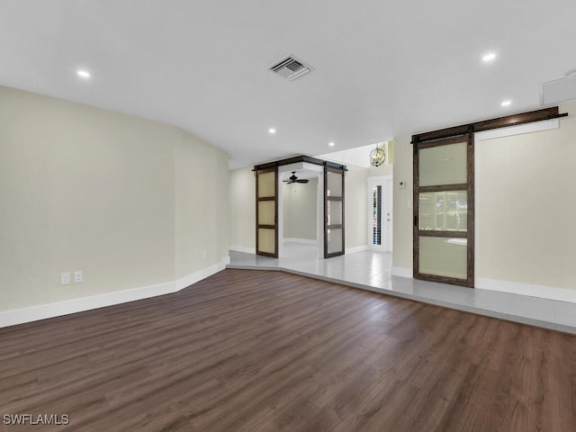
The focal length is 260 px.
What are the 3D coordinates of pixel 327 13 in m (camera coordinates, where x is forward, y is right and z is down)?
(1.86, 0.28, -1.46)

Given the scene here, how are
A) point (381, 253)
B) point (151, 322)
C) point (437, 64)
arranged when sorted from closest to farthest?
point (437, 64), point (151, 322), point (381, 253)

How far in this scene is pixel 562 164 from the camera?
3486 mm

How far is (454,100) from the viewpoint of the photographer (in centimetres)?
330

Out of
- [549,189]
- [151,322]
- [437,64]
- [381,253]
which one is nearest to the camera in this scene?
[437,64]

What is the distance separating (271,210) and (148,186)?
3507 millimetres

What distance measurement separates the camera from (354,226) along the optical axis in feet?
25.6

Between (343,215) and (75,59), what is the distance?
6.06 meters

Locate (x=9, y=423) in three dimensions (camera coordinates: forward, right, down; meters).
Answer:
(1.57, -1.70, 1.27)

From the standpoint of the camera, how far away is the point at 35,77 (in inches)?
108

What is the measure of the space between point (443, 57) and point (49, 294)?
16.7 feet

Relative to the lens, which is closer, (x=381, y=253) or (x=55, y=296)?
(x=55, y=296)

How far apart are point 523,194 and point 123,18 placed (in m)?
5.17

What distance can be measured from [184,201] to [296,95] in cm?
265

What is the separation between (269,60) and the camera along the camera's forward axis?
2434 millimetres

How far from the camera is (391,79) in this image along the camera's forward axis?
9.09 feet

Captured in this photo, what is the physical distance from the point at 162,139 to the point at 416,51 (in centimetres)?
366

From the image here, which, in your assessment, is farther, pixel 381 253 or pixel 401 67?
pixel 381 253

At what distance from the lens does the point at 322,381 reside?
196 centimetres

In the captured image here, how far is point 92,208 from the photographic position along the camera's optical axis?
3.50 m

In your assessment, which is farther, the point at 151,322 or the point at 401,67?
the point at 151,322

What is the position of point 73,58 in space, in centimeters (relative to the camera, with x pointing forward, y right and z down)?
(240, -200, -147)

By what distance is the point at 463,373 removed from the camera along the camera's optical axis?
2.05m
